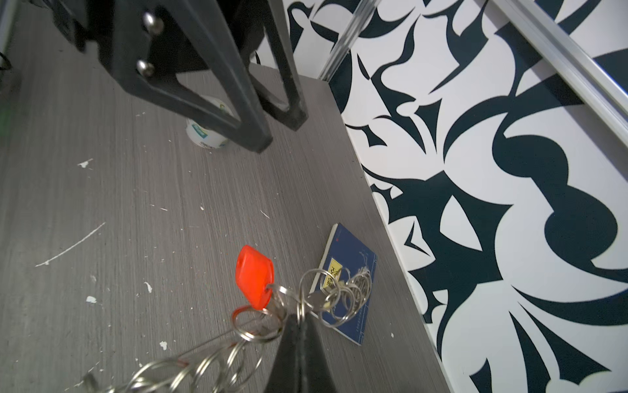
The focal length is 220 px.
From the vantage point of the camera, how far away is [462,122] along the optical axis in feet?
1.526

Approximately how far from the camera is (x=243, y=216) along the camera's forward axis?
42.0cm

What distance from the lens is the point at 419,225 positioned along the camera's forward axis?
550mm

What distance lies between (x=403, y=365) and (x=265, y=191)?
0.437 metres

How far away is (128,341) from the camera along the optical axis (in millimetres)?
280

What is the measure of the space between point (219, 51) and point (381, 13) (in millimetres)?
715

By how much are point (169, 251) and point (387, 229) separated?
52.9cm

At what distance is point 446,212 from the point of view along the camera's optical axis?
1.637 feet

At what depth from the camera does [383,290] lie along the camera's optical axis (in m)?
0.500

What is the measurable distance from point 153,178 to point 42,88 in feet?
0.712

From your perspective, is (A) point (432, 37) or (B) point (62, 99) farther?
(A) point (432, 37)

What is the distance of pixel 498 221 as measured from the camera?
423 mm

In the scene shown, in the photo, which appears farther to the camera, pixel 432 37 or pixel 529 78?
pixel 432 37

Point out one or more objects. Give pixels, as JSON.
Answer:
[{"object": "tape roll", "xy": [205, 136]}]

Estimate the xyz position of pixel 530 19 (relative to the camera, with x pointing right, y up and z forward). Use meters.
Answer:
(0.370, 0.268, 0.353)

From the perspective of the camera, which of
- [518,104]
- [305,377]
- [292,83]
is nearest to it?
[305,377]

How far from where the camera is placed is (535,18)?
13.66 inches

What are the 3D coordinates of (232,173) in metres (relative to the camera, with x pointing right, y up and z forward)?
(-0.138, 0.047, 0.447)
